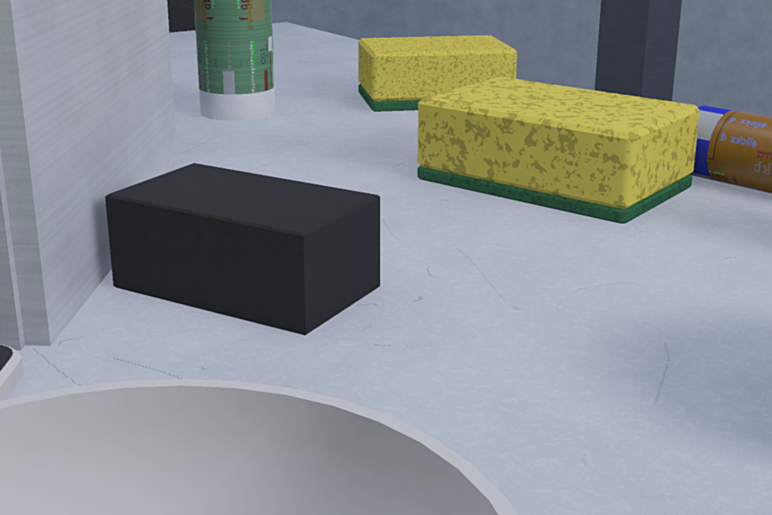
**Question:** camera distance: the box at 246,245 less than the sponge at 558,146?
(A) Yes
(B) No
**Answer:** (A) Yes

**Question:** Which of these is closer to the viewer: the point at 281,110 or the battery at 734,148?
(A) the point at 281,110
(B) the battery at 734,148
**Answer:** (B) the battery at 734,148

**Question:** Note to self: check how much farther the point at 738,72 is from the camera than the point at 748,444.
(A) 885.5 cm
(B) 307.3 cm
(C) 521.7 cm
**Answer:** (B) 307.3 cm

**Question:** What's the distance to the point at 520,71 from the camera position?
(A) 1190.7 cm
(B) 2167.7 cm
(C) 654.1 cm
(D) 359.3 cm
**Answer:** (D) 359.3 cm

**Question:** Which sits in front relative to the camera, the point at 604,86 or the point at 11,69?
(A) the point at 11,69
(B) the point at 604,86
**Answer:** (A) the point at 11,69

